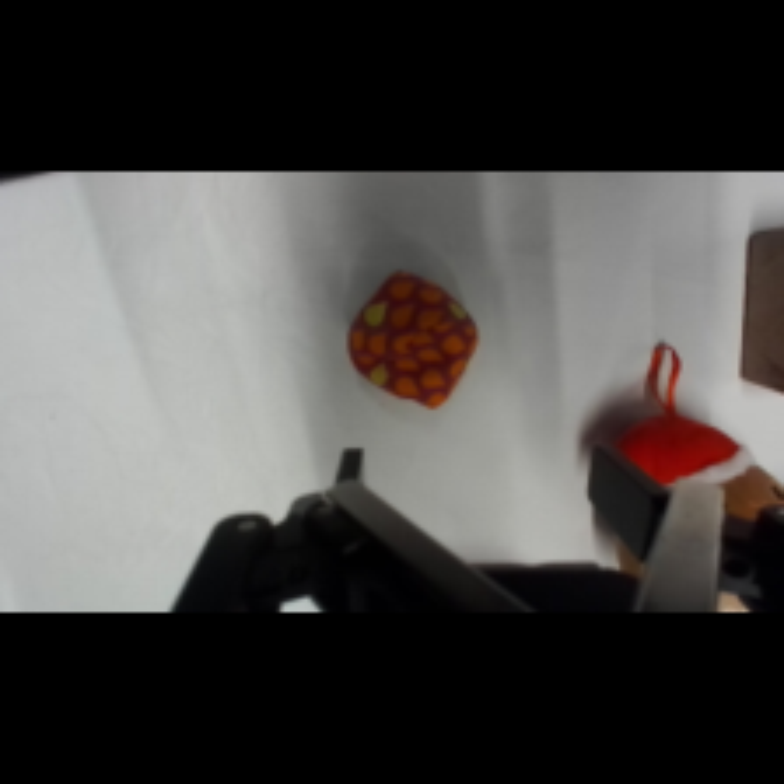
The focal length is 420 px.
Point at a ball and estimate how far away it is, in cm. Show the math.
Pixel: (414, 341)
Endpoints: (361, 308), (463, 369)
Span in pixels = √((463 - 361)² + (369 - 308)²) = 119 px
Actual span ≈ 6.0 cm
Depth = focal length × actual span / span in pixels = 420 × 6.0 / 119 = 21.2 cm
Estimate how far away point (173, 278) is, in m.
0.245
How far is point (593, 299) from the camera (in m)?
0.249
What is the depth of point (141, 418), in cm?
26.9
